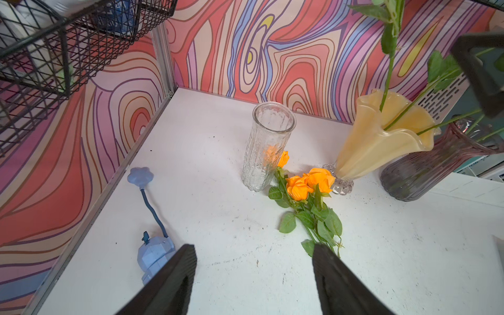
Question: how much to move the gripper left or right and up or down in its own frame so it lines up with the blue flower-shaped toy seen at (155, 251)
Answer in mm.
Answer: Aligning the claw with the blue flower-shaped toy seen at (155, 251) in the end effector's frame takes 156 millimeters to the left and 169 millimeters down.

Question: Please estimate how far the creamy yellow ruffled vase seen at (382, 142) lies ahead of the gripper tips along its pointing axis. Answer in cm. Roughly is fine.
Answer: 22 centimeters ahead.

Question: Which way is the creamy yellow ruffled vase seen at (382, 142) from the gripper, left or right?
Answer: Easy: right.

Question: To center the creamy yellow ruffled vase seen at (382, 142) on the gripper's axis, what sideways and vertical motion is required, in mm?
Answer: The alignment correction needed for the creamy yellow ruffled vase seen at (382, 142) in the end effector's frame is 225 millimeters to the right and 31 millimeters down.

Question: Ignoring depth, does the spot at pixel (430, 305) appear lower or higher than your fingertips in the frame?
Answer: The spot at pixel (430, 305) is lower in the frame.

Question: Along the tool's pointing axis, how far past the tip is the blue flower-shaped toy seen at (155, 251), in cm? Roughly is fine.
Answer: About 13 centimeters.

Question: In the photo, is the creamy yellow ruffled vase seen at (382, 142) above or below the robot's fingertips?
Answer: The creamy yellow ruffled vase seen at (382, 142) appears above the robot's fingertips in the photo.

